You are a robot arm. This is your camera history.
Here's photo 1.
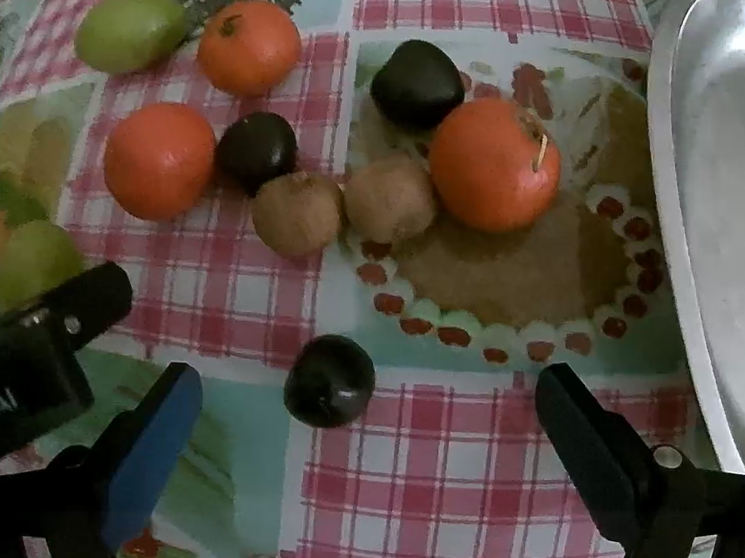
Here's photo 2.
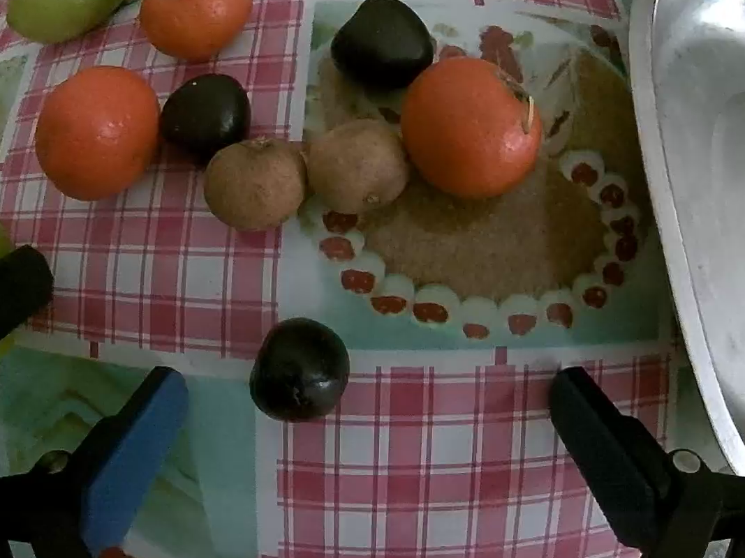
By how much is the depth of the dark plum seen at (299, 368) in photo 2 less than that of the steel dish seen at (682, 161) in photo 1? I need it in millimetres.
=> 22 millimetres
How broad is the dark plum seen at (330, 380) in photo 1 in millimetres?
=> approximately 23 millimetres
